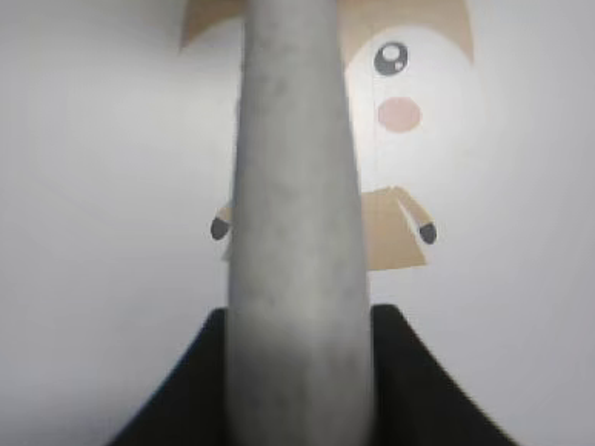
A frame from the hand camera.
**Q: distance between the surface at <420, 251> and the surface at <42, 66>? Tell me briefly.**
Just about 12.0 cm.

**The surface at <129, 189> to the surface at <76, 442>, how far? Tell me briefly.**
Roughly 7.3 cm.

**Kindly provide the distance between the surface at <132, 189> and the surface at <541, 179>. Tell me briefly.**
approx 12.0 cm

